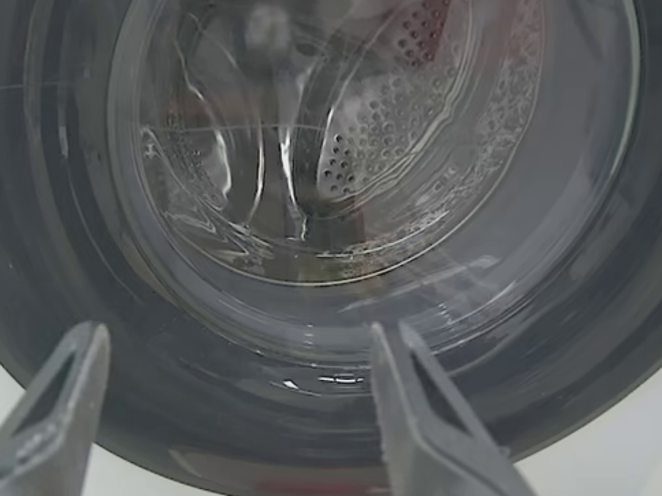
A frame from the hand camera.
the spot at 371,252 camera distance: 46.8 centimeters
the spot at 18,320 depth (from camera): 35.6 centimeters
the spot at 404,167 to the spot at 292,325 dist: 12.6 centimeters
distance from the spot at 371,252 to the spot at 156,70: 19.1 centimeters
